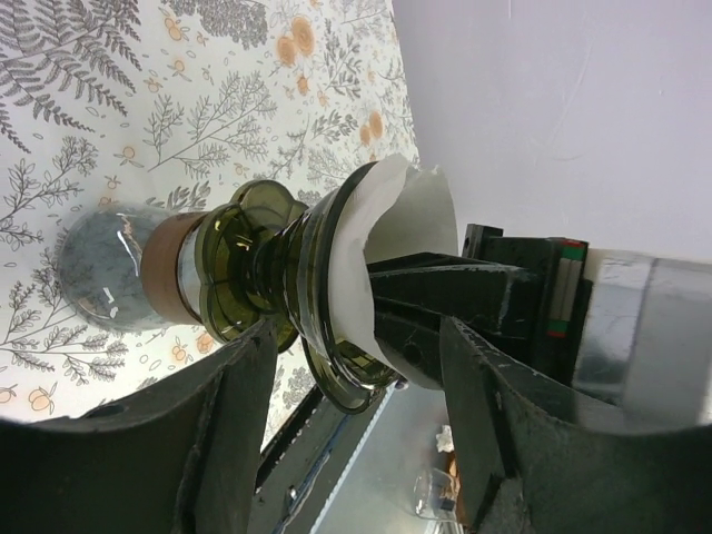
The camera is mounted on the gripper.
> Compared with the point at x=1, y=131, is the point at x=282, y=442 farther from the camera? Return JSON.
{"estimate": true}
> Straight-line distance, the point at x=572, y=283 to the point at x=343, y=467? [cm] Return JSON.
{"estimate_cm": 50.4}
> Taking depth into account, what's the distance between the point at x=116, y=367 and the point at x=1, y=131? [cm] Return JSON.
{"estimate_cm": 16.2}
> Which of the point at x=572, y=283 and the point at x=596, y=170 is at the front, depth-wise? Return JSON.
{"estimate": "point at x=572, y=283"}
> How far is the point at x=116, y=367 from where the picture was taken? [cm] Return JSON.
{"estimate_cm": 30.4}
